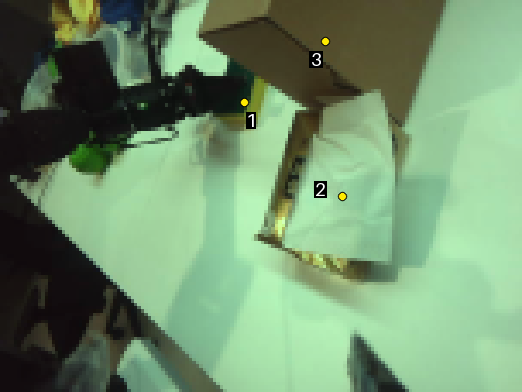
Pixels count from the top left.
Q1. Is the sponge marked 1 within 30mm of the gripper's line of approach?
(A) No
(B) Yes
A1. A

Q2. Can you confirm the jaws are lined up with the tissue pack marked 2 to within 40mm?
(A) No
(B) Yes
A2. A

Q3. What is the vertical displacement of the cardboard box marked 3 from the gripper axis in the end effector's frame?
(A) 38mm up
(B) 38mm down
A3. A

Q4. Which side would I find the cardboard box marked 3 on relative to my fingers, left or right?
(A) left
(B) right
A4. B

